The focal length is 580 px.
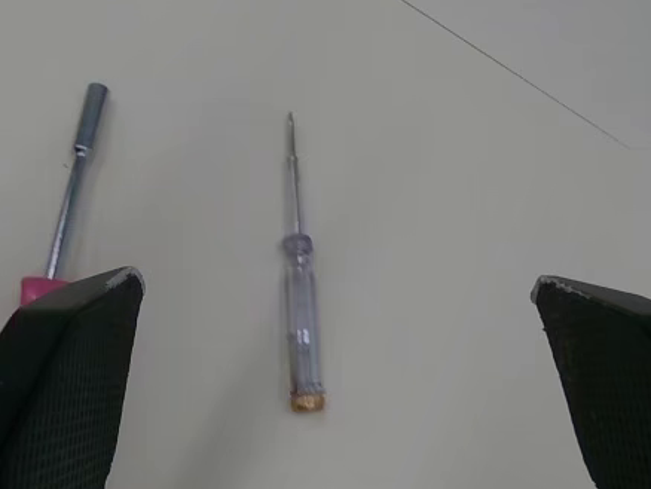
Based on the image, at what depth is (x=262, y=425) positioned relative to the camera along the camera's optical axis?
20.4cm

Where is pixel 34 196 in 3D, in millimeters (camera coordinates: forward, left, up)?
(210, 108, 18)

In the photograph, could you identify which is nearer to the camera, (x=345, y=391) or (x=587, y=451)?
(x=587, y=451)

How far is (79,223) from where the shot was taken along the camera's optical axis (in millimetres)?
211

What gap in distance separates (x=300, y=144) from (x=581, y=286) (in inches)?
7.05

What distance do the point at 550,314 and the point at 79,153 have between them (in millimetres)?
183

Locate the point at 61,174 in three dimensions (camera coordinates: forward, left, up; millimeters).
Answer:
(216, 100, 26)

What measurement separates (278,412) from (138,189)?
100mm

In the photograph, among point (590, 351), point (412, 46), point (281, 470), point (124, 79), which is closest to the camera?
point (590, 351)

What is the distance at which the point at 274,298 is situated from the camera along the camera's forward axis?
8.87 inches

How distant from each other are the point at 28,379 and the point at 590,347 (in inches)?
2.95

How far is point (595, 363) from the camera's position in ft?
0.280

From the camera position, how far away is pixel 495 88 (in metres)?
0.321

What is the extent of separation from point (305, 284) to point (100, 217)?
0.271 feet

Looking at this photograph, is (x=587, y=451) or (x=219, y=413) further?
(x=219, y=413)

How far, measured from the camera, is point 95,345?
0.251ft

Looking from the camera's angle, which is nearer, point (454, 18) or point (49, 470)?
point (49, 470)

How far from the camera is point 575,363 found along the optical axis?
0.297 feet

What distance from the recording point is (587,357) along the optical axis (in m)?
0.087

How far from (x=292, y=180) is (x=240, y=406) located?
0.097 meters

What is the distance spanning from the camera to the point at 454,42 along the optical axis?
324 millimetres

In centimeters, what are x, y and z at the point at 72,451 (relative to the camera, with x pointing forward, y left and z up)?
(6.8, 3.0, -2.5)

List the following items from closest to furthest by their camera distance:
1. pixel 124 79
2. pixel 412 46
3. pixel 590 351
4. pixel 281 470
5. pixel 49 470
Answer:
1. pixel 49 470
2. pixel 590 351
3. pixel 281 470
4. pixel 124 79
5. pixel 412 46
